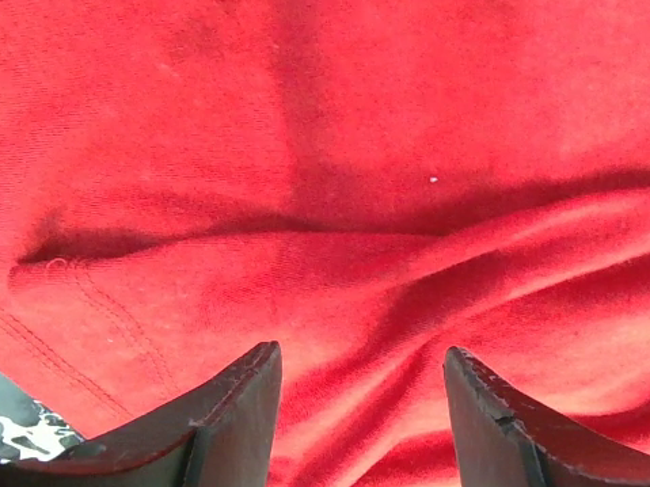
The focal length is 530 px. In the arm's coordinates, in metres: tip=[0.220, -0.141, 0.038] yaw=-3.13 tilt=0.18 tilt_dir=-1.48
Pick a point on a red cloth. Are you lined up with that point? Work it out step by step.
Red cloth: pixel (365, 163)
Spot straight below the gripper: (365, 301)
Gap right in the picture: about 0.000 m
Gap up in the picture: about 0.046 m
Picture right, in the arm's axes = (cos(yaw), sin(yaw)) = (cos(-3.13), sin(-3.13)) = (-1.000, -0.012)
Picture up, in the arm's axes = (-sin(yaw), cos(yaw)) = (0.012, -1.000)
Move = gap right * picture right + gap up * picture up = 0.000 * (-1.000, -0.012) + 0.046 * (0.012, -1.000) = (0.001, -0.046) m
Target = tip + move = (0.220, -0.141) + (0.001, -0.046) = (0.221, -0.187) m
Distance to move = sqrt(0.001^2 + (-0.046)^2) = 0.046 m
Lined up (within 0.02 m)? 0.046 >= 0.02, so no
